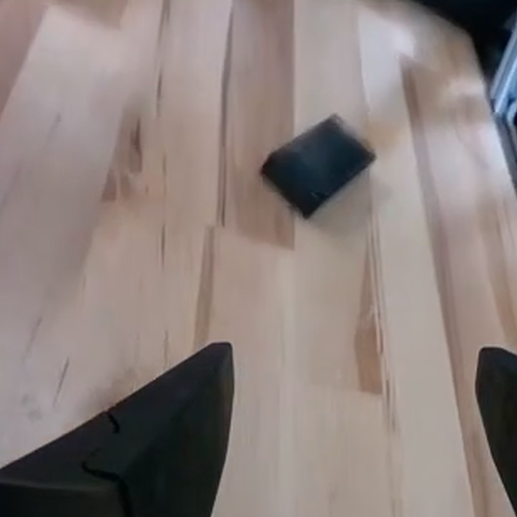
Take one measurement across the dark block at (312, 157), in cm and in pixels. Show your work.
Real size ≈ 3.3 cm
Edge pixels: (296, 139), (339, 188)
Size in the image = sqrt((339 - 296)^2 + (188 - 139)^2) = 65 px
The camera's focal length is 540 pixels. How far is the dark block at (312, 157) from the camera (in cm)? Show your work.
Depth = focal length * real size / size in the image = 540 * 3.3 / 65 = 27.4 cm
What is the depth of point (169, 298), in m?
0.212
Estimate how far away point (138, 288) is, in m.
0.207
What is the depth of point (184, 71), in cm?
28.0
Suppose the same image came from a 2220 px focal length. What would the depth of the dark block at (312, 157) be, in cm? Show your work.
Depth = focal length * real size / size in the image = 2220 * 3.3 / 65 = 112.7 cm
